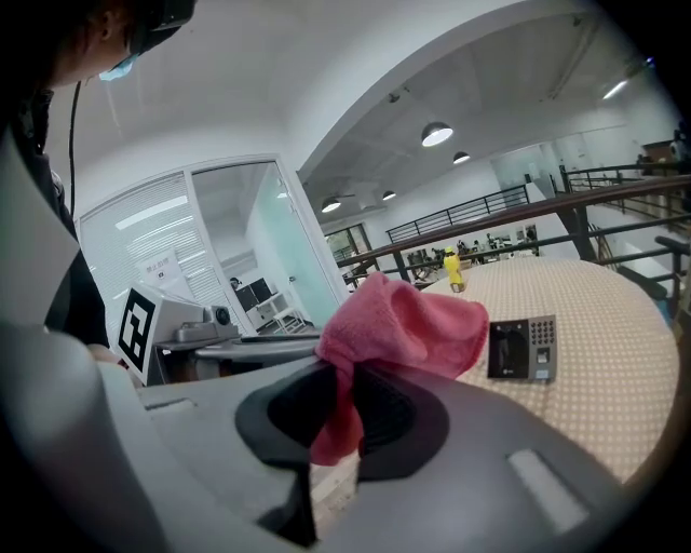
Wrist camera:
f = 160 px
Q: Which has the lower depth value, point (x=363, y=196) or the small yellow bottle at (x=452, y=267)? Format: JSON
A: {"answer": "small yellow bottle at (x=452, y=267)"}
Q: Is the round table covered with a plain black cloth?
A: No, the round table's covering is beige with a light checked pattern.
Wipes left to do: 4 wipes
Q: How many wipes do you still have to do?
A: 4 wipes
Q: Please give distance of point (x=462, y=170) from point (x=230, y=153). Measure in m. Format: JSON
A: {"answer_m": 7.96}
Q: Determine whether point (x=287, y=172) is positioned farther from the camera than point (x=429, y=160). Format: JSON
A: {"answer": false}
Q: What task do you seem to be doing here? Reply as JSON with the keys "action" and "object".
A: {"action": "holding or moving with the gripper", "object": "pink cloth"}
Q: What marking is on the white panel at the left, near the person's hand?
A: A black-and-white square fiducial marker
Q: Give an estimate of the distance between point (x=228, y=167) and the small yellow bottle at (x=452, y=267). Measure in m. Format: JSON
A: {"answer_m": 2.31}
